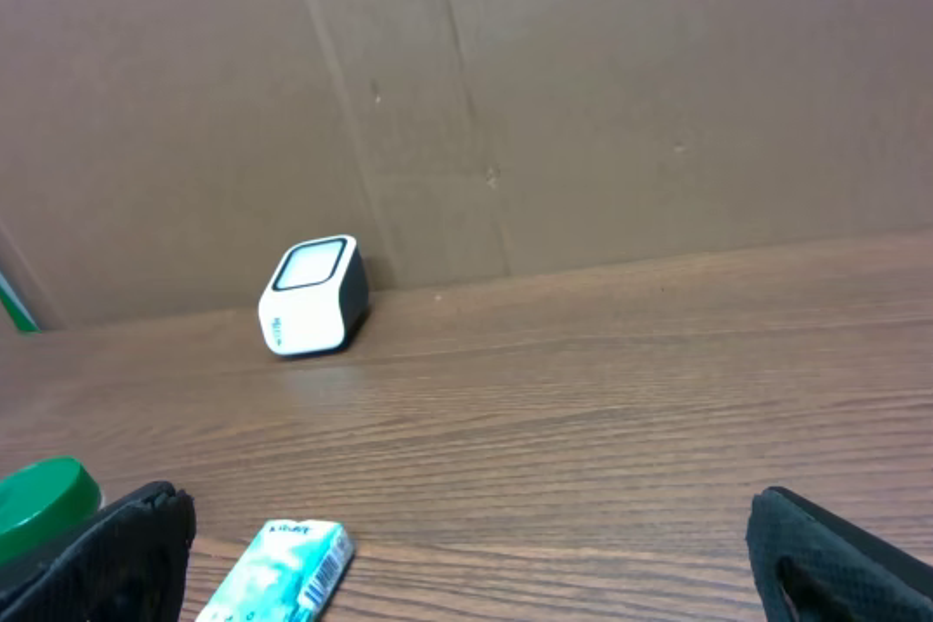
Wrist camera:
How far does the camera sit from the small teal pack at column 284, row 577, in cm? 29.5 cm
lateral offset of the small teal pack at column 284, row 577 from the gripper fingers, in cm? Left by 10.5 cm
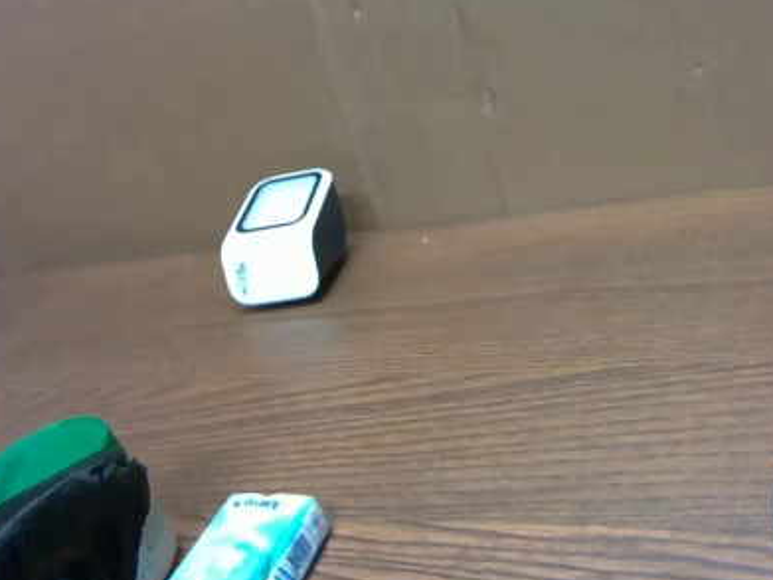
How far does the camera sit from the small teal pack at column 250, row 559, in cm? 29.5 cm
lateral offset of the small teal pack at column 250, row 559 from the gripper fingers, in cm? Left by 10.5 cm
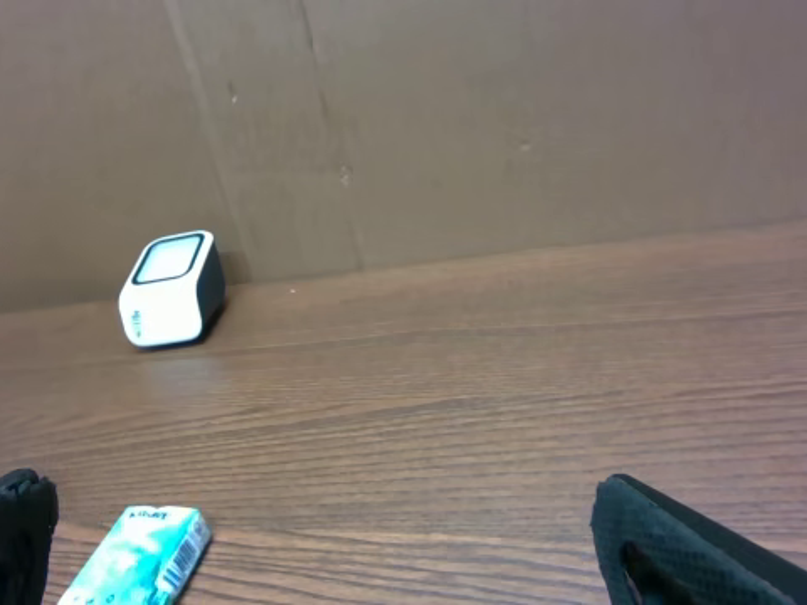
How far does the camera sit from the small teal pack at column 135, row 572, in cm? 29.0 cm
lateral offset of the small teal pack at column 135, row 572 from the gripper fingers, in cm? Left by 10.8 cm
